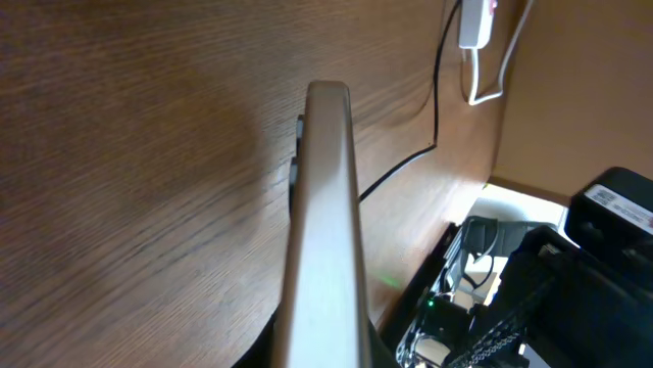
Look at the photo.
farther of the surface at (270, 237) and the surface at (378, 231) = The surface at (378, 231)
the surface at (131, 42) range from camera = 13.1 centimeters
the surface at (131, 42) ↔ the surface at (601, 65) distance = 83.4 centimeters
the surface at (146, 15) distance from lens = 13.3 centimeters
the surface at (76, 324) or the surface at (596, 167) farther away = The surface at (596, 167)
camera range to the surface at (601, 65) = 65.3 centimeters
